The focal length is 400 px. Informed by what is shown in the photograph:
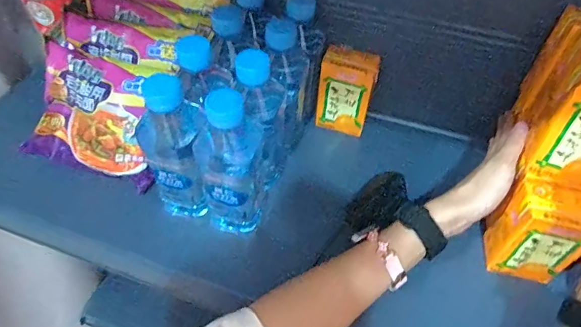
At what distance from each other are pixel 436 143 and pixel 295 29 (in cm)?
25.7

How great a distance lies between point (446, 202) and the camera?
0.377m

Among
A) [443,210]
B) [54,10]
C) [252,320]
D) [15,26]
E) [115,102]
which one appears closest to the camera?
[252,320]

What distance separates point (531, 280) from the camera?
0.413m

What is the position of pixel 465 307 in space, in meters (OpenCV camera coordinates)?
(0.180, 0.147, 0.408)

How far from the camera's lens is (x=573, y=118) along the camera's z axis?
1.066 feet

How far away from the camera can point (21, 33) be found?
0.583 metres

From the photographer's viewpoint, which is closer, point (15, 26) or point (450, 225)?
point (450, 225)

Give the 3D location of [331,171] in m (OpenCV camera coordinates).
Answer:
(0.060, 0.011, 0.571)

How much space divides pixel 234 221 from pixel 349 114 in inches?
7.94

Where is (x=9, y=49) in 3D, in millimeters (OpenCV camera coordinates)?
(-405, -165, 585)

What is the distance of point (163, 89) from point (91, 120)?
163mm

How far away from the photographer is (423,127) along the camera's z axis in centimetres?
55.0

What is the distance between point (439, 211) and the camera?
372mm

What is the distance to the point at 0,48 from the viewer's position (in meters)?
0.572

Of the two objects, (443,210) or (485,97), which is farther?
(485,97)

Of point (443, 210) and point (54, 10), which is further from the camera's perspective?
point (54, 10)

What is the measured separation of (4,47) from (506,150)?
2.182 feet

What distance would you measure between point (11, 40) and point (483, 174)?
64.7cm

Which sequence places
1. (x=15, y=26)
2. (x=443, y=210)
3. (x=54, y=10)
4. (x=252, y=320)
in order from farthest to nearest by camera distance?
(x=15, y=26)
(x=54, y=10)
(x=443, y=210)
(x=252, y=320)

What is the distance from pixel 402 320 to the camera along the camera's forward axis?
411mm

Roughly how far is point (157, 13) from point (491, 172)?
441mm

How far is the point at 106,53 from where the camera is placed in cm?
49.3
